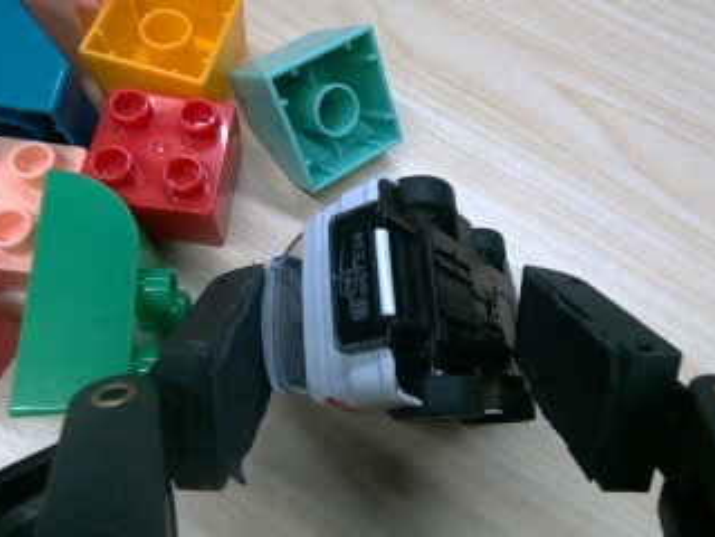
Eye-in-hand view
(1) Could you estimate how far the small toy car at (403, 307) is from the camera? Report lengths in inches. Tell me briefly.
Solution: The distance from the camera to the small toy car at (403, 307) is 2.8 inches.
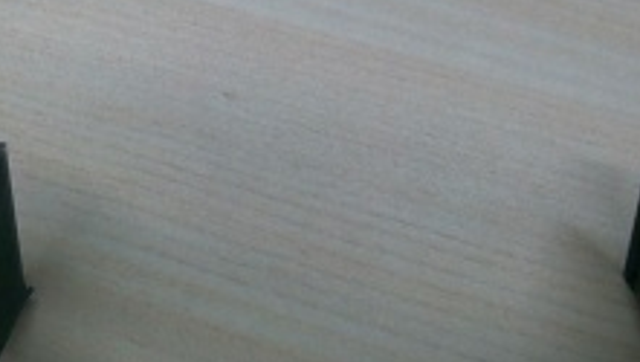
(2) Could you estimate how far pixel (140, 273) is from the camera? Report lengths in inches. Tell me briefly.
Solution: The distance from the camera to pixel (140, 273) is 3.8 inches.
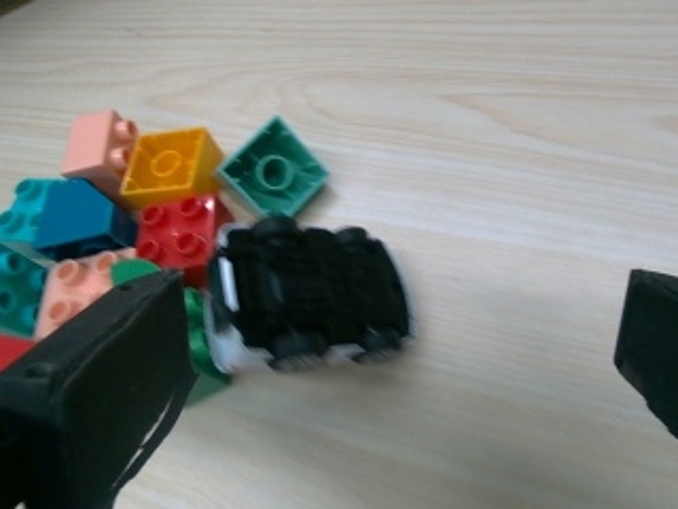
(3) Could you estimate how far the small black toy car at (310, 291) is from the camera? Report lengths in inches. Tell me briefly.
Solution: The distance from the camera to the small black toy car at (310, 291) is 5.1 inches.
